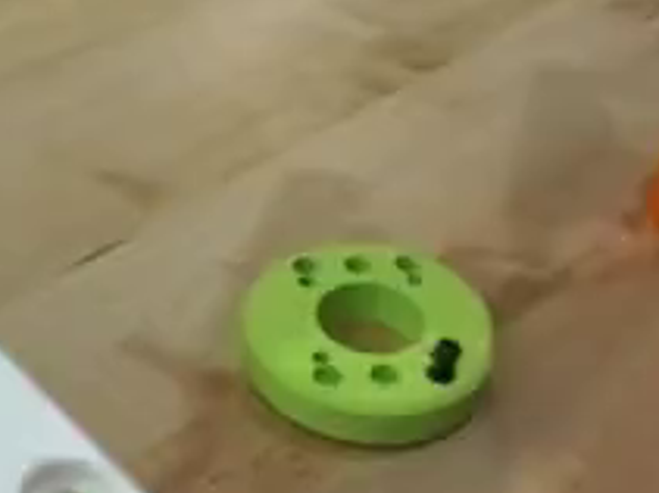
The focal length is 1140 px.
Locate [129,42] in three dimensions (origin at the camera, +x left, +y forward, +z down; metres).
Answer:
(0.105, 0.588, -0.108)

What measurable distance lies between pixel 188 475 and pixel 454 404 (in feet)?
0.293

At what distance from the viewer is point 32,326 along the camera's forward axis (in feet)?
1.349

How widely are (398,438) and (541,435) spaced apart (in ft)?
0.169

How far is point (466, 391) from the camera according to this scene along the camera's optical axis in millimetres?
380

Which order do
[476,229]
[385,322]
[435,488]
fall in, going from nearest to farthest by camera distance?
1. [435,488]
2. [385,322]
3. [476,229]

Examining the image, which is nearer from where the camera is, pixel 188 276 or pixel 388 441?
pixel 388 441

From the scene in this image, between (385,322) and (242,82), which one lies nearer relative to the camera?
(385,322)

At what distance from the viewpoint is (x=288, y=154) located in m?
0.518

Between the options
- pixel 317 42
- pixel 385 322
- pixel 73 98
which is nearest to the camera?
pixel 385 322

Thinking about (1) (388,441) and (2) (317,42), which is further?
(2) (317,42)

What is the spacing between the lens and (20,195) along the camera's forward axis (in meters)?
0.475

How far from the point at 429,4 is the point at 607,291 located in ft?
0.832

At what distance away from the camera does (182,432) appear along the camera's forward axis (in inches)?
14.94

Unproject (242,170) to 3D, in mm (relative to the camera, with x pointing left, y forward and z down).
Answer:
(39, 505, -34)

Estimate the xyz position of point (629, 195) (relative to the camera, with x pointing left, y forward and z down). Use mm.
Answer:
(-131, 517, -23)

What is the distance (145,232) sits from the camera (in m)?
0.462

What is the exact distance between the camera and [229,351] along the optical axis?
412 millimetres

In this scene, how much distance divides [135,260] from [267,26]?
8.46 inches

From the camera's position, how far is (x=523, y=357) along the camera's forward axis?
0.426m

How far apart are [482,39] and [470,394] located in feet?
0.957

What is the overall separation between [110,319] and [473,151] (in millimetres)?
200

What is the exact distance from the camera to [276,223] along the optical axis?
47.6 centimetres
